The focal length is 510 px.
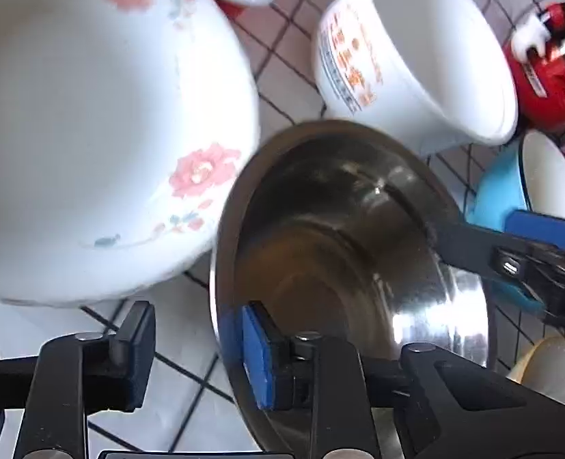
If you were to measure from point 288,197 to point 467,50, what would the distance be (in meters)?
0.211

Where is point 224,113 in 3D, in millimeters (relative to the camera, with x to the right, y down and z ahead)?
(-25, -52, 224)

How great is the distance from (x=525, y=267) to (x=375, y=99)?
0.450 feet

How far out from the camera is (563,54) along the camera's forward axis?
370 mm

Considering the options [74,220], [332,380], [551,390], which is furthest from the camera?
[551,390]

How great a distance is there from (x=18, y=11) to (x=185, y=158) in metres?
0.110

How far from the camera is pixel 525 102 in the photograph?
41.6 cm

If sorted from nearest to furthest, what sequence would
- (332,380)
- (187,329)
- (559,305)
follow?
(332,380), (559,305), (187,329)

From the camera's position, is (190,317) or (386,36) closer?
(190,317)

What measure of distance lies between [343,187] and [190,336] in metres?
0.099

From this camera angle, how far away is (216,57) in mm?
231

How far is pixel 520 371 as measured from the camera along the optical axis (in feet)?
0.814

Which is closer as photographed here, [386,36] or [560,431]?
[560,431]

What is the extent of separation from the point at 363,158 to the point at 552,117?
11.08 inches

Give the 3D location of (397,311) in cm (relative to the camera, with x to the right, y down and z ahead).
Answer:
(6.3, 4.4, 26.9)

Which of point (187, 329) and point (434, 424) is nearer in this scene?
point (434, 424)

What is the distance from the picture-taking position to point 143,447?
0.620ft

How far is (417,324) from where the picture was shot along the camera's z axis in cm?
26.4

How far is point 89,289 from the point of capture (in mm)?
161

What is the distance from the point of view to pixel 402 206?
0.252m

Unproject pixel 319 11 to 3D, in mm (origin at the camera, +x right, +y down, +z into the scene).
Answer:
(31, -160, 355)

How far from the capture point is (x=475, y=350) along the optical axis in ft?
0.798

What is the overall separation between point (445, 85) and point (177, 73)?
215mm
